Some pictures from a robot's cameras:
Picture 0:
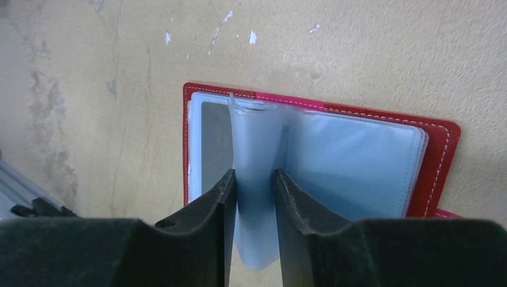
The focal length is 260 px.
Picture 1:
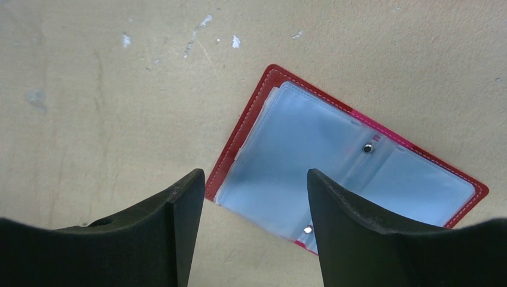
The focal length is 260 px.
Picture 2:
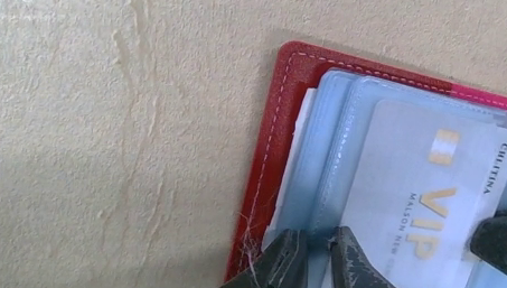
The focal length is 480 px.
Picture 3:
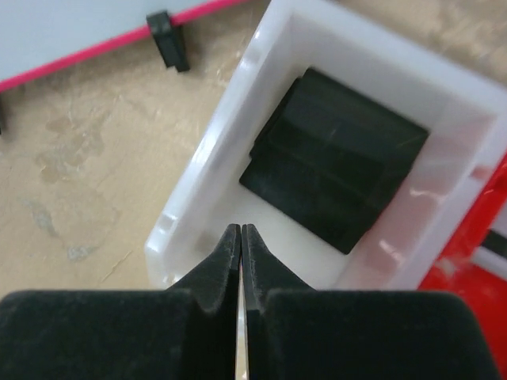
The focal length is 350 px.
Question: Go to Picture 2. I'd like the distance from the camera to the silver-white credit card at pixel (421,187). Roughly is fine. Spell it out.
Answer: six inches

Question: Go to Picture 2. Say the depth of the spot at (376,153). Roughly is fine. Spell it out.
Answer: six inches

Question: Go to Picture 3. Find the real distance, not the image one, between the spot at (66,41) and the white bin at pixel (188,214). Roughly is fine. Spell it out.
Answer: five inches

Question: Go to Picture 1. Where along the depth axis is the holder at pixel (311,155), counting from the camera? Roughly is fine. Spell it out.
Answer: seven inches

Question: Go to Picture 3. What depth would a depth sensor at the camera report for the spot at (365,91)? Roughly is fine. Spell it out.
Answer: eight inches

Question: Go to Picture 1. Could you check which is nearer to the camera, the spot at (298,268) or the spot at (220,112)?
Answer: the spot at (220,112)

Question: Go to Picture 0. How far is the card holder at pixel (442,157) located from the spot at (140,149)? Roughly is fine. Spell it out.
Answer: nine inches

